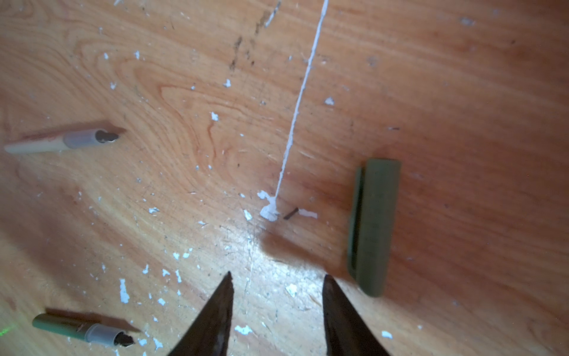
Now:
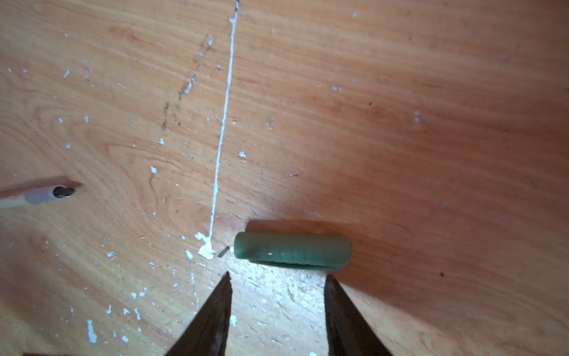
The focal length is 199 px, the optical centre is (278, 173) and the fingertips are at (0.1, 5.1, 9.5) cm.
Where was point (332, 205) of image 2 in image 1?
[439, 165]
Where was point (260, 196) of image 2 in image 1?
[346, 151]
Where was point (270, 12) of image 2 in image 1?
out of view
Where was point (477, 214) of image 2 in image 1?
out of view
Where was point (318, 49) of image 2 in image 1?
out of view
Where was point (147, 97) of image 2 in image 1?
[215, 30]
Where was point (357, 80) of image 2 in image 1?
[499, 11]
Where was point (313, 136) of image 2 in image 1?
[426, 81]
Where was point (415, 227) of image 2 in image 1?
[546, 197]
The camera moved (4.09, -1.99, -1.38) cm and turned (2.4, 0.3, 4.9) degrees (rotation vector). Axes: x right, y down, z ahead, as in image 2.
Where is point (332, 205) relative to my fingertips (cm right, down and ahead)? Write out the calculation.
Match in image 1: (439, 165)
Lens distortion: small
Without the rotation = (439, 165) rotated by (-2.4, -0.3, -4.9) degrees = (436, 160)
Disparity in x = 436 - 332 = 104 px
Pixels from centre = 436 - 278 = 158 px
Depth = (focal length × move right - pixels from centre × move ahead) / disparity = (199 × 4.09 - 158 × (-1.38)) / 104 = (813.91 - (-218.04)) / 104 = 1031.95 / 104 = 9.9 cm
Right of the camera ≈ 2.7 cm
Down from the camera ≈ 1.4 cm
From the fingertips = (right, down, depth) - fingertips = (2.7, 1.4, 9.9) - (0.1, 5.1, 9.5) = (2.6, -3.7, 0.4) cm
Between the fingers? no
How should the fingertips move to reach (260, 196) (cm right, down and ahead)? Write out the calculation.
Match in image 1: (346, 151)
Lens distortion: small
Without the rotation = (346, 151) rotated by (-2.4, -0.3, -4.9) degrees = (343, 154)
Disparity in x = 343 - 260 = 83 px
Pixels from centre = 343 - 278 = 65 px
Depth = (focal length × move right - pixels from centre × move ahead) / disparity = (199 × 4.09 - 65 × (-1.38)) / 83 = (813.91 - (-89.7)) / 83 = 903.61 / 83 = 10.9 cm
Right of the camera ≈ -1.0 cm
Down from the camera ≈ 1.1 cm
From the fingertips = (right, down, depth) - fingertips = (-1.0, 1.1, 10.9) - (0.1, 5.1, 9.5) = (-1.1, -4.0, 1.4) cm
Between the fingers? no
